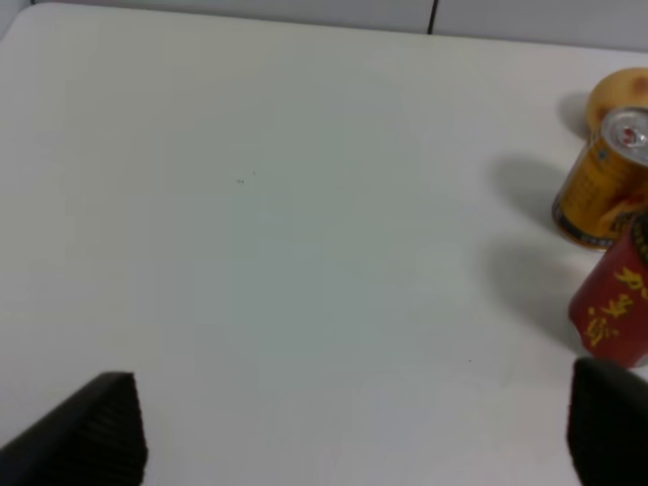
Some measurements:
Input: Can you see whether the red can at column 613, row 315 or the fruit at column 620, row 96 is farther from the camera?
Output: the fruit
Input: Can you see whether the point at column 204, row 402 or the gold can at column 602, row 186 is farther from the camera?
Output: the gold can at column 602, row 186
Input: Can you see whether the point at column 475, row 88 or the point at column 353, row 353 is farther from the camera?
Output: the point at column 475, row 88
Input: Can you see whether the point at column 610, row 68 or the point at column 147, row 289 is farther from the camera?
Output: the point at column 610, row 68
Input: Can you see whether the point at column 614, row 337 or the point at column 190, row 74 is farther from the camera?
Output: the point at column 190, row 74
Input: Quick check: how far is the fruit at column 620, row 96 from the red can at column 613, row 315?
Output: about 0.208 meters
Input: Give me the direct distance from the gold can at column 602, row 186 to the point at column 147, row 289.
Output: about 0.297 meters
